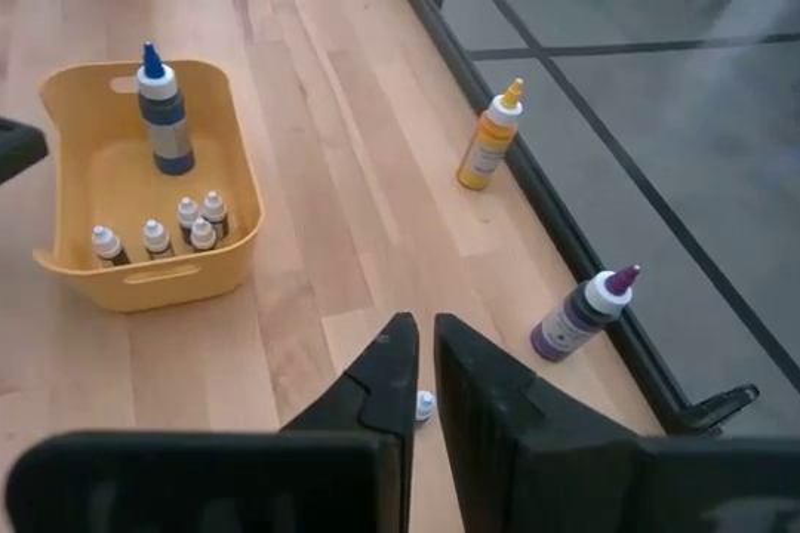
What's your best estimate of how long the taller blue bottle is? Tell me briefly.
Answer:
Approximately 11.1 cm.
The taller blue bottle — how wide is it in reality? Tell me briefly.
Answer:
Approximately 3.3 cm.
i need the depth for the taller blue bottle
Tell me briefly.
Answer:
37.1 cm or so.
